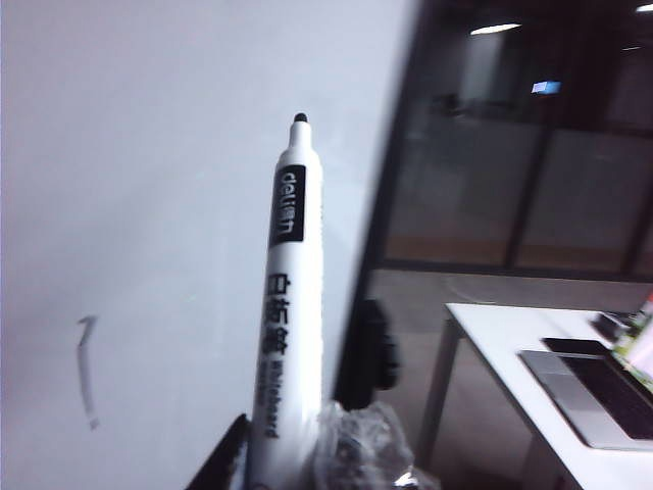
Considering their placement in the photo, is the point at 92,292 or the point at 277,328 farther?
the point at 92,292

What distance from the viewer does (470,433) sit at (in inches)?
77.68

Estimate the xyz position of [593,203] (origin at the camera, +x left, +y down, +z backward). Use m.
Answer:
(-1.965, -0.300, -3.513)

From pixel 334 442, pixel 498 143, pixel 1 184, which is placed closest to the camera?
pixel 334 442

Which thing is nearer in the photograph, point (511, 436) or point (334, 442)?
point (334, 442)

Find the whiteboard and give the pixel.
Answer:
(154,204)

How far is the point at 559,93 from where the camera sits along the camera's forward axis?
3.176 m

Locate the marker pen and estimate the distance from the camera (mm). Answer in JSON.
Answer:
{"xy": [284, 307], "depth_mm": 100}

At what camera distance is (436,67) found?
3035 millimetres

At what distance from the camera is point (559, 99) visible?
3191 mm

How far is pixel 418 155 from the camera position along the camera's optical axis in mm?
3231

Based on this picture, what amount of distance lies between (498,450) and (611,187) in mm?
2468

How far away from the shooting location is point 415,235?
3.460m

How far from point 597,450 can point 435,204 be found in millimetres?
2644

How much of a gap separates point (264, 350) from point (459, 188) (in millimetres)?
3417

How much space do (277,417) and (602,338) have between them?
138.6cm

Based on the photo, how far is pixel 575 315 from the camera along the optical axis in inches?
53.50

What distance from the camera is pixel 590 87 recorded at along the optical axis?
3.182 m

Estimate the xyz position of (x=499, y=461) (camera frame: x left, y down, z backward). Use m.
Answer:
(-0.658, 0.860, -1.837)
